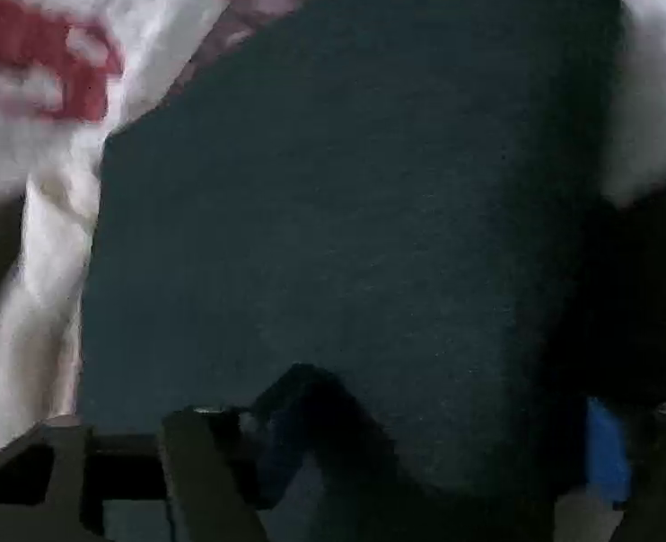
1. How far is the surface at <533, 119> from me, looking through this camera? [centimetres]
From the viewpoint of this photo, the surface at <533, 119> is 12.7 cm away.
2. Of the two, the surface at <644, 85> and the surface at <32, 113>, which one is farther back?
For the surface at <644, 85> versus the surface at <32, 113>, the deeper object is the surface at <32, 113>.
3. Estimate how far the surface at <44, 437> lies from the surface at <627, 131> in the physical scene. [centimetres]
The Euclidean distance from the surface at <627, 131> to the surface at <44, 437> measures 17.4 cm.
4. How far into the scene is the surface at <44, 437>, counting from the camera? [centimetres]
Relative to the camera, the surface at <44, 437> sits at a depth of 8.5 cm.
